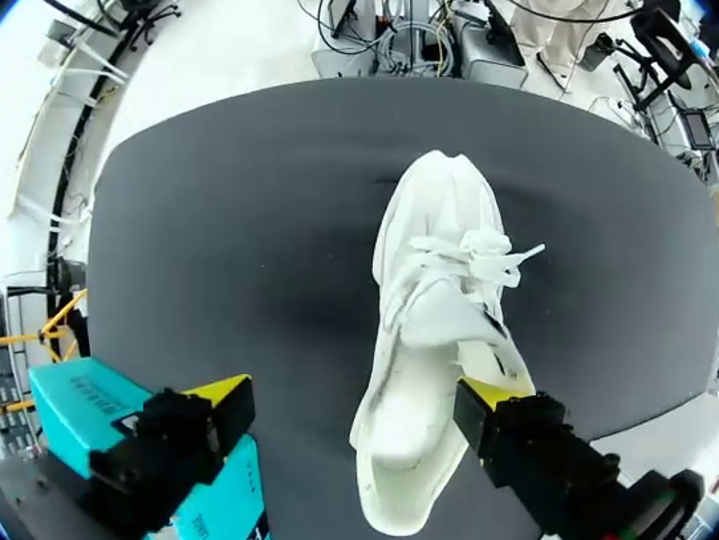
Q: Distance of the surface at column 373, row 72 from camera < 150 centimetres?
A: Yes
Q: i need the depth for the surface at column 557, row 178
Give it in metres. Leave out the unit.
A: 0.227
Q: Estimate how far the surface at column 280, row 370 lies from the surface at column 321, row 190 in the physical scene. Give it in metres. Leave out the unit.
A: 0.182
